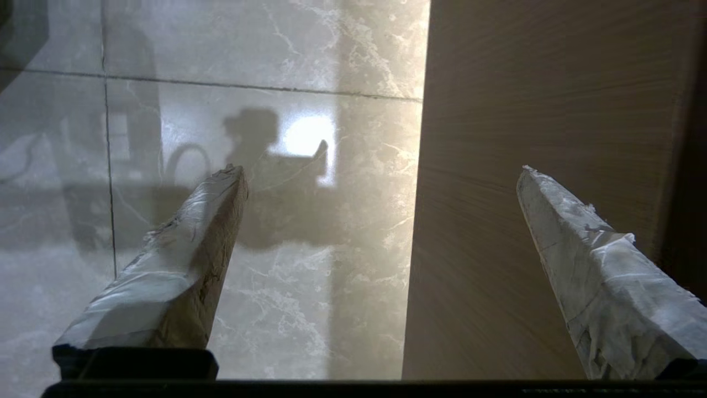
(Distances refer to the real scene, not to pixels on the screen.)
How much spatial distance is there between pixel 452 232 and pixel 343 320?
38.5cm

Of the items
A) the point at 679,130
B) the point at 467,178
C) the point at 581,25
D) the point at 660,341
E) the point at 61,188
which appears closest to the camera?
the point at 660,341

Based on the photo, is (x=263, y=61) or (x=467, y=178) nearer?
(x=467, y=178)

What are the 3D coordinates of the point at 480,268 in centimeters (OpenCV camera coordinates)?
(8.9, 4.9, 25.2)

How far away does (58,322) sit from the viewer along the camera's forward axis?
0.544 m

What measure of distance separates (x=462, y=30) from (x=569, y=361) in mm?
245

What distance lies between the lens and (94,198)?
519mm

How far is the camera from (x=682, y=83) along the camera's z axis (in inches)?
4.85

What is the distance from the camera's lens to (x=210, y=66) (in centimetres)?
51.9

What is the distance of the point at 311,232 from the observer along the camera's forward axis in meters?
0.587

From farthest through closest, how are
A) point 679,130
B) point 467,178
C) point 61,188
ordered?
point 61,188, point 467,178, point 679,130

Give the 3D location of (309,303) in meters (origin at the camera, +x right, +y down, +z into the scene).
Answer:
(-0.079, 0.178, 0.605)

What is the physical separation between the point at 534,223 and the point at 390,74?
1.682 feet

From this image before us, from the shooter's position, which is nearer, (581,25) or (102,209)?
(581,25)

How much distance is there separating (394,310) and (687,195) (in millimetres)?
557

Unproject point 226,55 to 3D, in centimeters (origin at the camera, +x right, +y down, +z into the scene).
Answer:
(-19.0, -21.1, 52.1)

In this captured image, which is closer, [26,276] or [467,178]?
[467,178]

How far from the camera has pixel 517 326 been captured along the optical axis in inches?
8.24

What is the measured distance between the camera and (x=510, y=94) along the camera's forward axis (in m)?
0.221

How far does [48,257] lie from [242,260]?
281mm

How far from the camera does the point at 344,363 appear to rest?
63.7 centimetres

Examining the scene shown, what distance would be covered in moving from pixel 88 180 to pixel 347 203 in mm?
387

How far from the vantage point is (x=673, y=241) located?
0.126m
